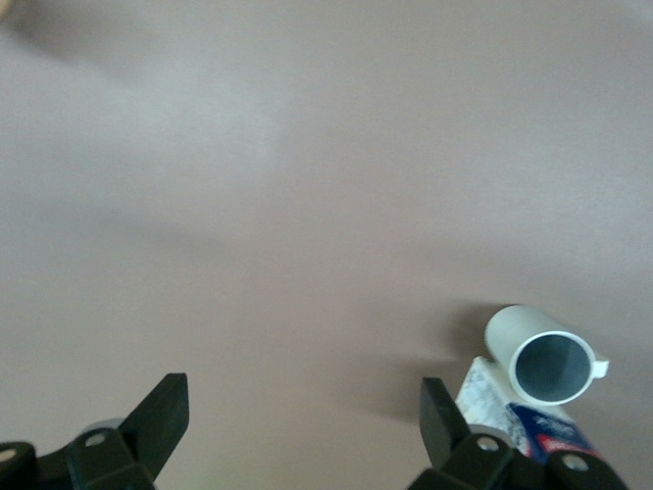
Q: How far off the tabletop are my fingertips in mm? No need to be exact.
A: The drop is 337 mm.
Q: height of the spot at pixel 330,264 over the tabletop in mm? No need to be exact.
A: Its height is 0 mm.
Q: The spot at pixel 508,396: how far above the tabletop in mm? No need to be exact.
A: Its height is 83 mm.
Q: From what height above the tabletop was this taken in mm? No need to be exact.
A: It's 487 mm up.
